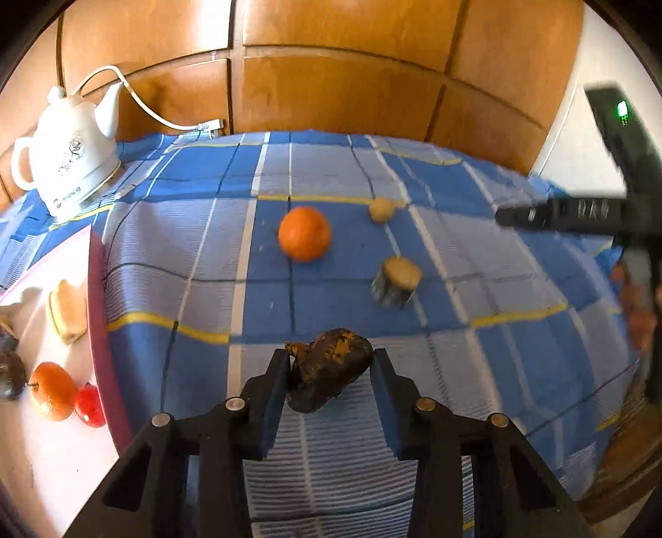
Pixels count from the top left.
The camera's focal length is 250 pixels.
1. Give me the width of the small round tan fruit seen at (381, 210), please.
Approximately 27 mm
